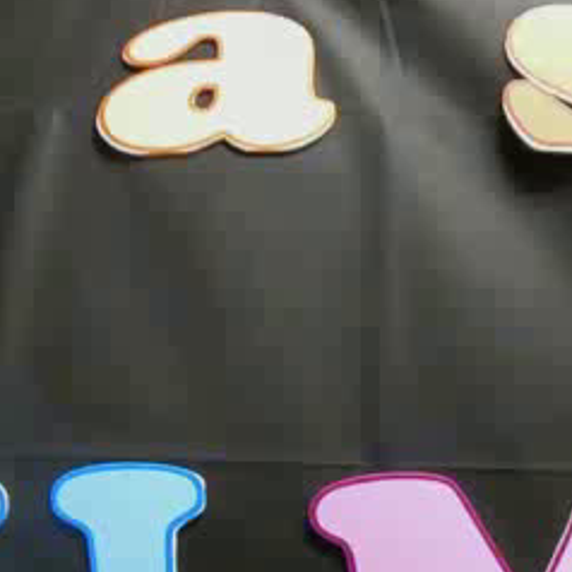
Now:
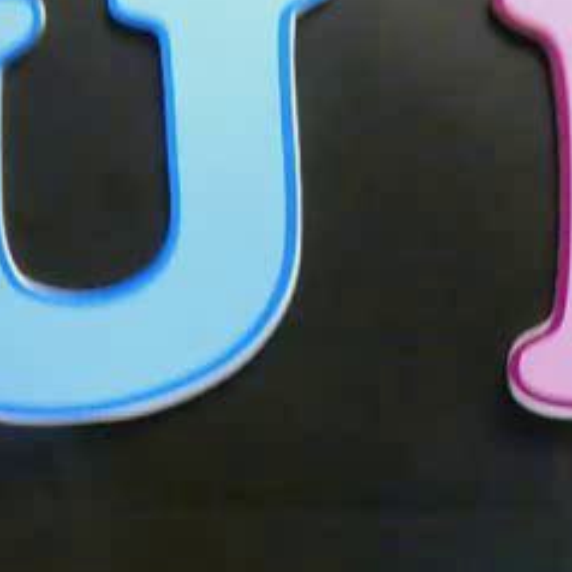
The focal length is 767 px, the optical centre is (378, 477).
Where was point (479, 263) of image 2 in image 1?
out of view
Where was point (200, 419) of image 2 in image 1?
out of view
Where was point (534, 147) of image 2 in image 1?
out of view
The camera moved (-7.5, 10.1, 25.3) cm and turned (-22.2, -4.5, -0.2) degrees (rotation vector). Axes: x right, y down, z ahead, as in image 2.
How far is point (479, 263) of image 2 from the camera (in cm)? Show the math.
In image 1: out of view, so can't triangulate
Depth ≈ 43.0 cm
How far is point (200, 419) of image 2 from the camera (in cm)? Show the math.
In image 1: out of view, so can't triangulate
Depth ≈ 46.5 cm
